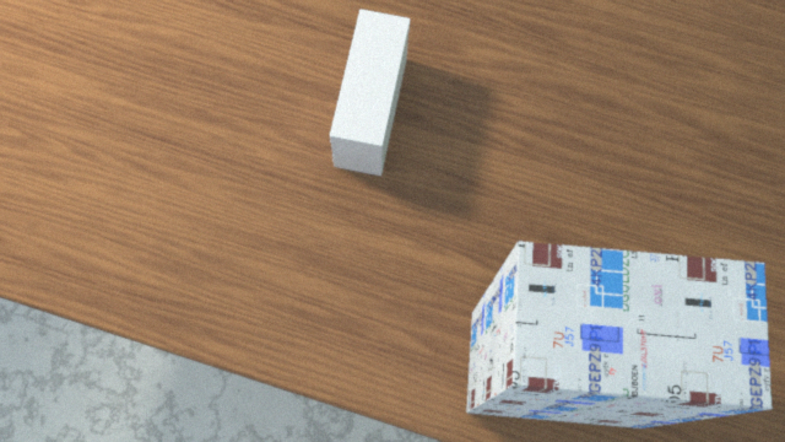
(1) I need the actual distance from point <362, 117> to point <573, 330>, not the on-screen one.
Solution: 31.3 cm.
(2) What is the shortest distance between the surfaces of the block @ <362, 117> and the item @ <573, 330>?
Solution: 16.1 cm.
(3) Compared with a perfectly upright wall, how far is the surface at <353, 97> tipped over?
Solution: 90°.
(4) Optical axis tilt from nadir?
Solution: 17°.
